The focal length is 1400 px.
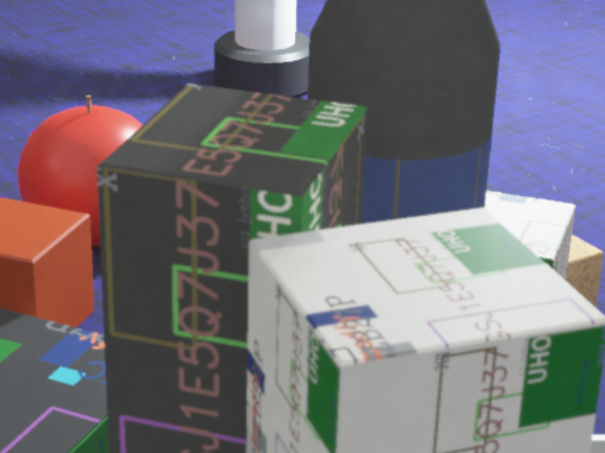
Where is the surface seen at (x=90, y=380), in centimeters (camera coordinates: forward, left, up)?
(61.1, 9.3, -6.8)

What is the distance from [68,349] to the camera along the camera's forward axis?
634 mm

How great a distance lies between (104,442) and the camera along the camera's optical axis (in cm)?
58.8

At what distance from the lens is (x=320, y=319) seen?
0.34m

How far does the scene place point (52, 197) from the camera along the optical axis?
2.481 feet

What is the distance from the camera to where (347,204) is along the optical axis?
43.7 centimetres

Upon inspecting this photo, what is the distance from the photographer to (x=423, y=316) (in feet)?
1.12

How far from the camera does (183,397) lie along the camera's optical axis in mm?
423

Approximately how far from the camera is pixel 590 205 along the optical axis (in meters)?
0.87

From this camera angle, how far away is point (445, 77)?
0.53 meters
